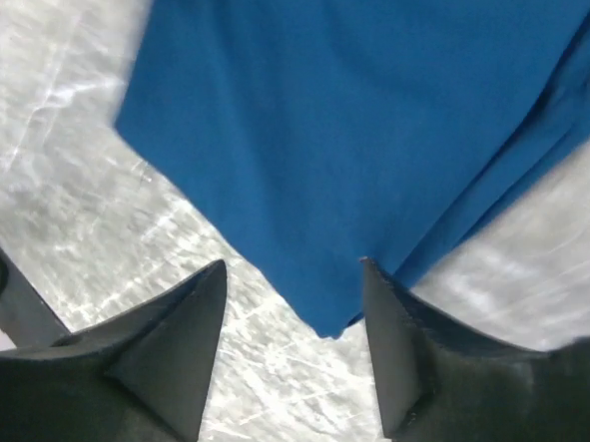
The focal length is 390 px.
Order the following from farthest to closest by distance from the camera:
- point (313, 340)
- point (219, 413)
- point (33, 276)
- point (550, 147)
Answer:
1. point (33, 276)
2. point (219, 413)
3. point (313, 340)
4. point (550, 147)

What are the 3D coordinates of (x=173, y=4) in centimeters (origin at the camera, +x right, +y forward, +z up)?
(-7.8, 25.2, 13.9)

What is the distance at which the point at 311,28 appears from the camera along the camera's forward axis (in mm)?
211

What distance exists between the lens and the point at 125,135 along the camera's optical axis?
0.298 m

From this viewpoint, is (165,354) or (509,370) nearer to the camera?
(509,370)

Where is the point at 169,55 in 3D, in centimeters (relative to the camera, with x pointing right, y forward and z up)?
(-8.4, 26.4, 11.1)

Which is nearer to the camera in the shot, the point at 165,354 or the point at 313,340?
the point at 165,354

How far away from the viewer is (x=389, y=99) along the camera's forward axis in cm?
19.2

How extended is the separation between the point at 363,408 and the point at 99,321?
0.303 m

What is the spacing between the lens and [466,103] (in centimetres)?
17.4

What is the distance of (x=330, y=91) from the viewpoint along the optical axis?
0.209 meters

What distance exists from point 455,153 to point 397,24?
68 millimetres

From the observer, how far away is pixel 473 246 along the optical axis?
0.675 feet

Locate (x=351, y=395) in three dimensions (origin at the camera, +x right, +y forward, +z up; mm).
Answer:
(40, 271, -122)

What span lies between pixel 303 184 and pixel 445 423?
6.77 inches

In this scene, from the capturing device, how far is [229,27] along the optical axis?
9.30 inches

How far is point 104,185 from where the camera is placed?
0.365 meters

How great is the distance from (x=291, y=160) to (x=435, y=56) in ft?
0.301

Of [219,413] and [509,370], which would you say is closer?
[509,370]

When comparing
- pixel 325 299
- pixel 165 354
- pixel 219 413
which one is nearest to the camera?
pixel 165 354

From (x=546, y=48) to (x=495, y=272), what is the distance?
0.358 feet

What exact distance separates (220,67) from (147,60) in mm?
62

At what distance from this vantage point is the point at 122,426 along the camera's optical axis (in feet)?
0.222
